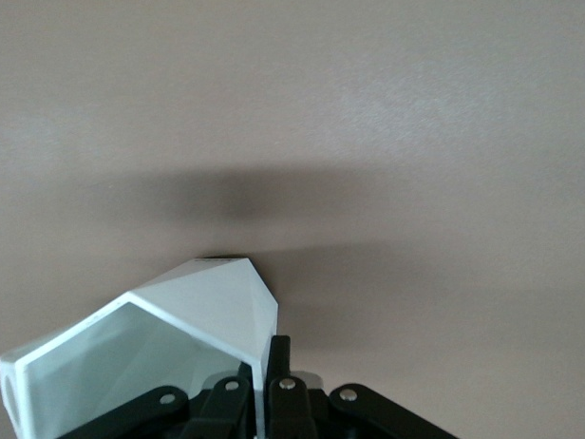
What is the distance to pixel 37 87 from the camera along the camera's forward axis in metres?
0.205

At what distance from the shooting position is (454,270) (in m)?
0.199

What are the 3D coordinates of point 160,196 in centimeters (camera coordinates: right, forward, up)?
(-7.6, 21.0, 1.3)

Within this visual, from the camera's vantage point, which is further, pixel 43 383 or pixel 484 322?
pixel 484 322

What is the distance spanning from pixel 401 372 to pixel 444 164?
0.399ft

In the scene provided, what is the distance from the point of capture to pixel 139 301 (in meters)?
0.130

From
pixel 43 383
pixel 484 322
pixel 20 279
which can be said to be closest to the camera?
pixel 43 383

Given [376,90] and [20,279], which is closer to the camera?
[376,90]

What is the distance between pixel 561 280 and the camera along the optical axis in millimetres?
193

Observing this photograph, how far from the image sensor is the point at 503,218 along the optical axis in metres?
0.190

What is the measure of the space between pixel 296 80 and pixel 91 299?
0.181 metres

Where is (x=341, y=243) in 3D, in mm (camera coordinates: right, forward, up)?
(27, 203, -13)

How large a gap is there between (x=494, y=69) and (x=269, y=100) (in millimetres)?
112

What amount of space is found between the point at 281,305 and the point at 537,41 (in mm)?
186

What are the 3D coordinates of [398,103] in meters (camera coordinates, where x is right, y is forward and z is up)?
(0.053, 0.185, 0.059)

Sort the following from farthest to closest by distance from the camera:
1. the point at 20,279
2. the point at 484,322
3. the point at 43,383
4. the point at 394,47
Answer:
the point at 20,279
the point at 484,322
the point at 394,47
the point at 43,383

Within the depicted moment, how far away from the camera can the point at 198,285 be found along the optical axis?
0.155 metres

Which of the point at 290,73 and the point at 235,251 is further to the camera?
the point at 235,251

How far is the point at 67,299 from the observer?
23.0cm

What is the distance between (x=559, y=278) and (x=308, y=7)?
0.629ft

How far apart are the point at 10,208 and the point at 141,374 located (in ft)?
0.469

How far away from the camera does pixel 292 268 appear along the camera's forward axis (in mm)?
210

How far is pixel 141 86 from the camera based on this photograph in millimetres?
199
